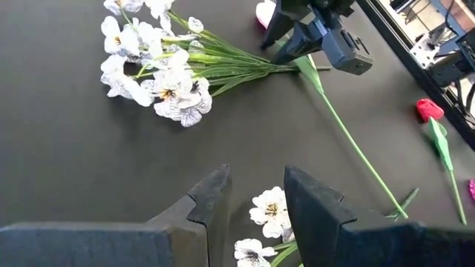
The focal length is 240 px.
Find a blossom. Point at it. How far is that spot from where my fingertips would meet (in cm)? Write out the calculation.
Where the fingertips would meet: at (261, 177), depth ≈ 11.0 cm
Blossom: at (249, 252), depth ≈ 20.6 cm
Forward = object depth - fingertip depth = 20.6 - 11.0 = 9.6 cm
Right of the fingertips ≈ -0.1 cm
Down from the fingertips ≈ 8.1 cm
Total distance = √(forward² + right² + down²) = √(9.6² + (-0.1)² + 8.1²) = 12.6 cm
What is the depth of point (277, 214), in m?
0.220
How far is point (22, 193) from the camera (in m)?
0.155
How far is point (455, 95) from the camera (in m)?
0.524
